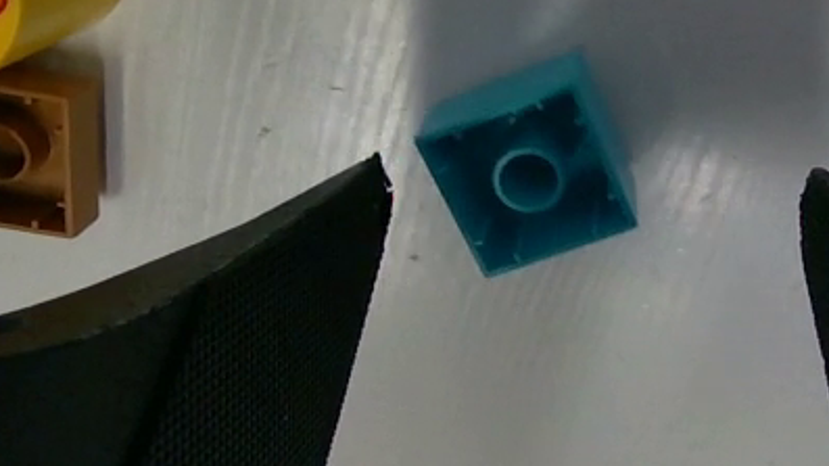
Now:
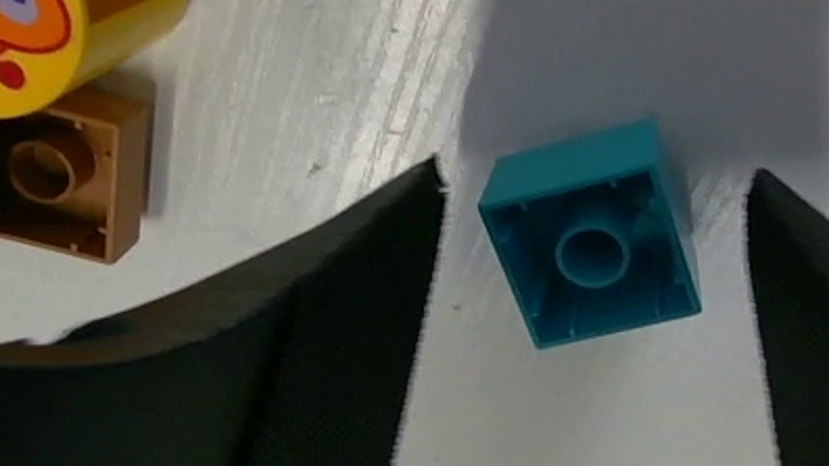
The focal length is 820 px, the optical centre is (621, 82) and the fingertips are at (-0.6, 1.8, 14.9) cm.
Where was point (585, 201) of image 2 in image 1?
[519, 129]
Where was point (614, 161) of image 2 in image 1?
[542, 88]
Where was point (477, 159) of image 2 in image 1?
[418, 107]
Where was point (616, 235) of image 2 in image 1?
[549, 159]
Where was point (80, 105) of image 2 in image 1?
[29, 84]
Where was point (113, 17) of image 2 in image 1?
out of view
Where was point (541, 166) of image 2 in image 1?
[476, 100]
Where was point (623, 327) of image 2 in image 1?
[565, 248]
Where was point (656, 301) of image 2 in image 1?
[594, 220]
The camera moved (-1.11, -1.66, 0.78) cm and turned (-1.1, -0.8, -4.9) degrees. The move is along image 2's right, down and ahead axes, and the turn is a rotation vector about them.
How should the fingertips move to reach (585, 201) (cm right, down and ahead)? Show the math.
Same point in image 1: (519, 129)
Lens distortion: small
With the camera's turn undone = (519, 129) rotated by (1.1, 0.8, 4.9) degrees = (528, 105)
Shift in y = 105 - 201 = -96 px
Pixels from centre = 105 - 82 = 23 px
Depth = (focal length × move down - pixels from centre × move ahead) / shift = (820 × (-1.66) - 23 × 0.78) / (-96) = (-1361.2 - 17.94) / (-96) = -1379.14 / (-96) = 14.4 cm
Right of the camera = (x - centre x) × depth / focal length = (585 - 621) × 14.4 / 820 = -0.6 cm
Down from the camera = (y - centre y) × depth / focal length = (201 - 82) × 14.4 / 820 = 2.1 cm
Offset = (right, down, depth) - fingertips = (-0.6, 2.1, 14.4) - (-0.6, 1.8, 14.9) = (0.0, 0.3, -0.5) cm
Would closing now pinch that exact spot? yes
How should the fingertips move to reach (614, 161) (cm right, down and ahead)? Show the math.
Same point in image 1: (542, 88)
Lens distortion: small
With the camera's turn undone = (542, 88) rotated by (1.1, 0.8, 4.9) degrees = (554, 66)
Shift in y = 66 - 161 = -95 px
Pixels from centre = 66 - 82 = -16 px
Depth = (focal length × move down - pixels from centre × move ahead) / shift = (820 × (-1.66) - (-16) × 0.78) / (-95) = (-1361.2 - (-12.48)) / (-95) = -1348.72 / (-95) = 14.2 cm
Right of the camera = (x - centre x) × depth / focal length = (614 - 621) × 14.2 / 820 = -0.1 cm
Down from the camera = (y - centre y) × depth / focal length = (161 - 82) × 14.2 / 820 = 1.4 cm
Offset = (right, down, depth) - fingertips = (-0.1, 1.4, 14.2) - (-0.6, 1.8, 14.9) = (0.5, -0.4, -0.7) cm
Would closing now pinch that exact spot? yes
